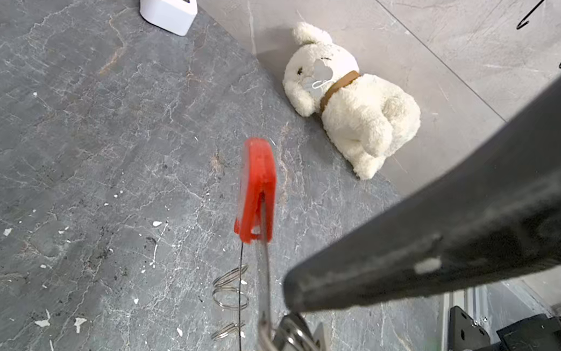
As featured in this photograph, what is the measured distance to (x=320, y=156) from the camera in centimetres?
59.6

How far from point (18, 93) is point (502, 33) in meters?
0.643

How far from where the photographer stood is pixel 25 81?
0.367 m

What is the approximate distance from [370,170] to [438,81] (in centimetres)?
18.3

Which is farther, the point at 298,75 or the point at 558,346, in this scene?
the point at 298,75

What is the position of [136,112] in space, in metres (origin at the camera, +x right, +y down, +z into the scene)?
(-0.173, -0.069, 0.428)

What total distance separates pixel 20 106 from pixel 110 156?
0.094 metres

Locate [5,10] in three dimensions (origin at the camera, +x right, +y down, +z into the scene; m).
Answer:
(-0.317, -0.176, 0.406)

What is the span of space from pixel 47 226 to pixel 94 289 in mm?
66

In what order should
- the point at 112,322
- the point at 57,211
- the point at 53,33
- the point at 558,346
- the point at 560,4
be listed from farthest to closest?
the point at 560,4, the point at 53,33, the point at 558,346, the point at 57,211, the point at 112,322

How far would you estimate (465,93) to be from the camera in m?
0.626

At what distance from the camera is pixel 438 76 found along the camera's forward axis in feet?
2.067

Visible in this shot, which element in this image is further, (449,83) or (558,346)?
(449,83)

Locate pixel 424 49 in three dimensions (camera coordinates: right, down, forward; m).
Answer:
(0.232, -0.190, 0.619)

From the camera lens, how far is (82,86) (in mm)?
406

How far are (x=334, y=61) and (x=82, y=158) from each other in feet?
1.334

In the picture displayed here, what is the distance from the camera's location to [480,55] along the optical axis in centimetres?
59.5

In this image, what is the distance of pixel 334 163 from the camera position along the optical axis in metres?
0.605

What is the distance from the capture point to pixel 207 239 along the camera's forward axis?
1.240 feet

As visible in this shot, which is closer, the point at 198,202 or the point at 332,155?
the point at 198,202

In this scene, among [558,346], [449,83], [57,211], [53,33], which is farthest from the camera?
[449,83]

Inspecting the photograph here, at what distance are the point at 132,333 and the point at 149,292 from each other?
0.037m

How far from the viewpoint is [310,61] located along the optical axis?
60.8 cm
